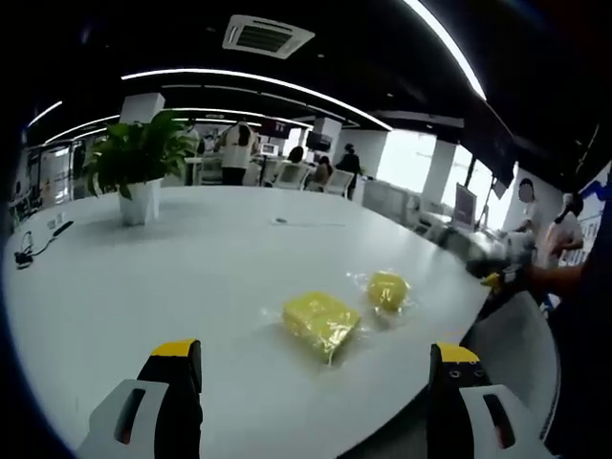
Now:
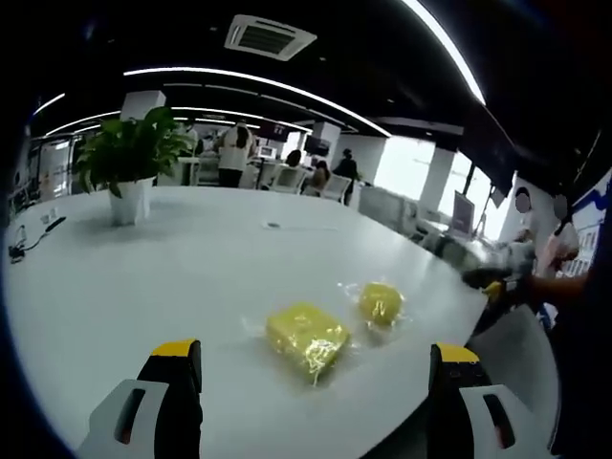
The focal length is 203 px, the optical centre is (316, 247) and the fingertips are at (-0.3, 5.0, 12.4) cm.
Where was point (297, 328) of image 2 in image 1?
[311, 313]
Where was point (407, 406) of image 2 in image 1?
[411, 391]
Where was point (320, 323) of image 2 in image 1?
[332, 308]
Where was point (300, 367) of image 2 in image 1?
[315, 348]
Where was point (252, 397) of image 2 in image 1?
[271, 378]
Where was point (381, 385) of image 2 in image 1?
[389, 366]
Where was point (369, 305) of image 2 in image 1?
[377, 292]
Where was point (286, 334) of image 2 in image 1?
[301, 318]
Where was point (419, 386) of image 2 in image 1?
[421, 374]
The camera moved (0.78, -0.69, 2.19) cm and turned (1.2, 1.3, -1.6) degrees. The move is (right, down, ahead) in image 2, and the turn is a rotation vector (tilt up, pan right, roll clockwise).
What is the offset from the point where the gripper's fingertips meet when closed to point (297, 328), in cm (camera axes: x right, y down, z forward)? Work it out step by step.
Same point in image 1: (311, 313)
Lens distortion: too large to triangulate
Depth by eye: about 22.8 cm
Right of the camera: about -2.2 cm
Down from the camera: about 9.6 cm
From the fingertips = (right, down, depth) - fingertips = (-2.2, 9.6, 22.8) - (-0.3, 5.0, 12.4) = (-1.9, 4.6, 10.4) cm
Is that point where the fingertips would close? no
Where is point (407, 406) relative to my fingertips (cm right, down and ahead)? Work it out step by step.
Same point in image 1: (411, 391)
Lens distortion: too large to triangulate
Depth by eye: about 17.9 cm
Right of the camera: about 11.7 cm
Down from the camera: about 20.3 cm
From the fingertips = (right, down, depth) - fingertips = (11.7, 20.3, 17.9) - (-0.3, 5.0, 12.4) = (12.0, 15.3, 5.5) cm
Is that point where the fingertips would close? no
